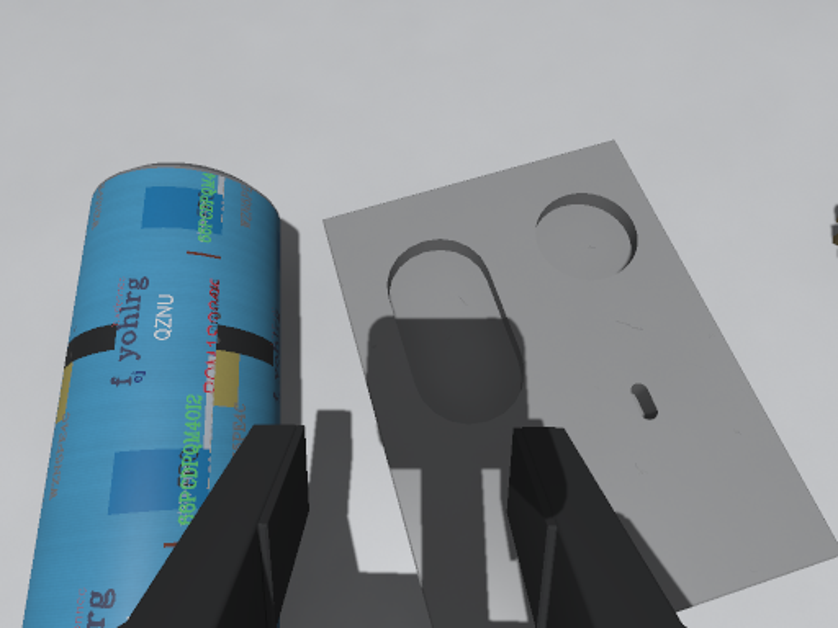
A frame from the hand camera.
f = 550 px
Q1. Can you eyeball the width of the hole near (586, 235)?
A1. 29 mm

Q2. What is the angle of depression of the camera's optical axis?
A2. 67°

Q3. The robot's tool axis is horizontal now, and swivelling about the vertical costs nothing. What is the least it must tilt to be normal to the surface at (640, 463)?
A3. 90°

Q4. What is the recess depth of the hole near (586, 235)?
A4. 6 mm

